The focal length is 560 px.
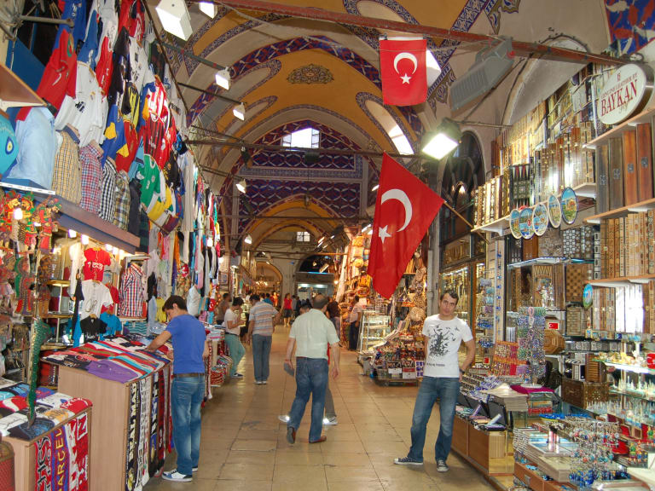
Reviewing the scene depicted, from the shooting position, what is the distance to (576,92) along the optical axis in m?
4.53

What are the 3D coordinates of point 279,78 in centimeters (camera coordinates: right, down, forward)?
(-98, -338, 1130)

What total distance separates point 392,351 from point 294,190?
1127cm

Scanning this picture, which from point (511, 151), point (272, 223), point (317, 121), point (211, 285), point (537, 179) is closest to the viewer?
point (537, 179)

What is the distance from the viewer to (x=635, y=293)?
10.7 ft

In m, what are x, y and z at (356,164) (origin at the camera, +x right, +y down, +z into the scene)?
(0.93, -2.66, 18.19)

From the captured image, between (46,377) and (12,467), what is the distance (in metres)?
1.52

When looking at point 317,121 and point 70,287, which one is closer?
point 70,287

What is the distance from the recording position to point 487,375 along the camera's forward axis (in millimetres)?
4914

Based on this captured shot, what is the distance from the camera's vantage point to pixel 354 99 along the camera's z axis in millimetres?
11953

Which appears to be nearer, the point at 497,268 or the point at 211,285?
the point at 497,268

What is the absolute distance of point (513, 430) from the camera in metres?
3.81

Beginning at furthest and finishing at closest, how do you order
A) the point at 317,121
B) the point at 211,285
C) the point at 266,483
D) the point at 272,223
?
the point at 272,223 > the point at 317,121 > the point at 211,285 > the point at 266,483

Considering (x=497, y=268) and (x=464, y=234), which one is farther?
(x=464, y=234)

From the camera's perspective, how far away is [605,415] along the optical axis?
11.4 ft

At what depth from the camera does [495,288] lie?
6.42m

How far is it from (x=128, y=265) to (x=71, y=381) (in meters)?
1.99

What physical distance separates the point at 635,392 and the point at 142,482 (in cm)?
295

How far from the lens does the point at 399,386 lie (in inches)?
328

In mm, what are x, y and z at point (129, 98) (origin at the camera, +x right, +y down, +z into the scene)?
(-1499, -1112, 4211)

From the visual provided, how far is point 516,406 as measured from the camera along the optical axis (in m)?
3.93

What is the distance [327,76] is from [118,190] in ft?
26.8

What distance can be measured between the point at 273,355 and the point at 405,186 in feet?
22.5
